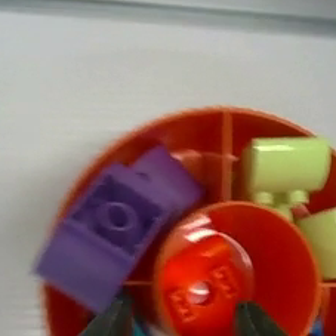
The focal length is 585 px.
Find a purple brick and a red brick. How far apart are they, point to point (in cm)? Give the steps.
Purple brick: at (111, 228), depth ≈ 22.3 cm
Red brick: at (205, 282), depth ≈ 28.0 cm
Offset across the image ≈ 4.5 cm
Depth offset = 28.0 - 22.3 = 5.7 cm
Straight-line distance = √(offset across the image² + depth offset²) = √(4.5² + 5.7²) = 7.3 cm
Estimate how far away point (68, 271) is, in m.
0.22
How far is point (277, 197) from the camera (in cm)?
25.8
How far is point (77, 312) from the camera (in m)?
0.25
